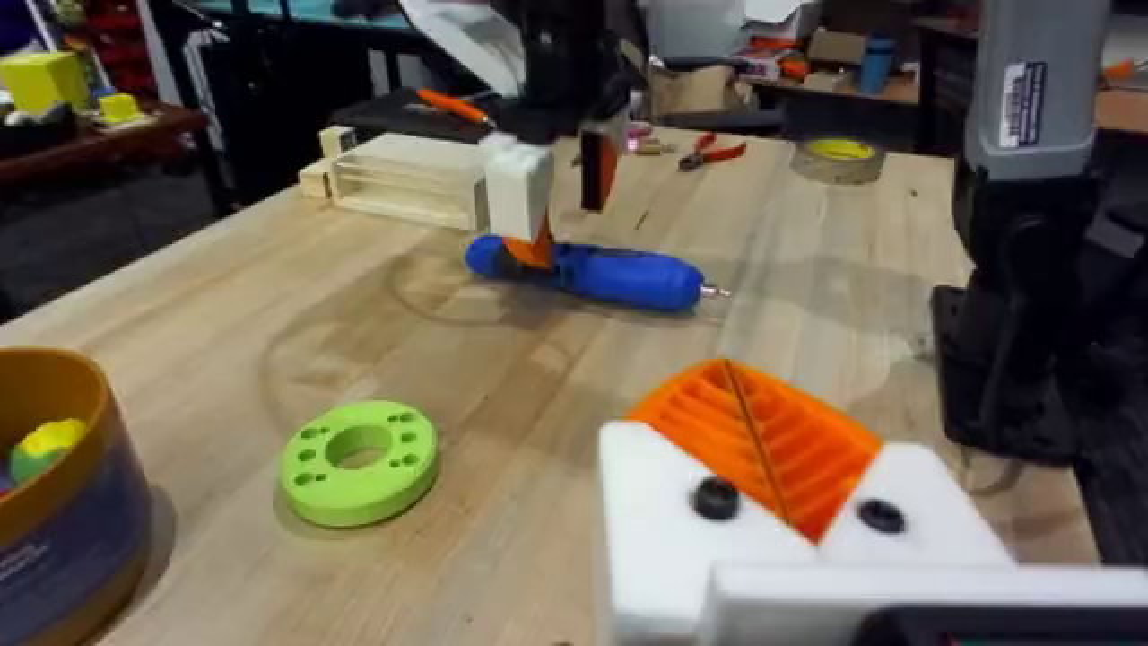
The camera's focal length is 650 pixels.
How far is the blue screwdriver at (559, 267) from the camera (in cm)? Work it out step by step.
Real size ≈ 22.8 cm
Edges: (466, 254), (727, 292)
Size in the image = √((727 - 466)² + (292 - 254)²) = 264 px
Distance = focal length · real size / size in the image = 650 · 22.8 / 264 = 56.1 cm
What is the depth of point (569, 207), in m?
0.723
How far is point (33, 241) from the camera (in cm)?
271.6
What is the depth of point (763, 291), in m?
0.564
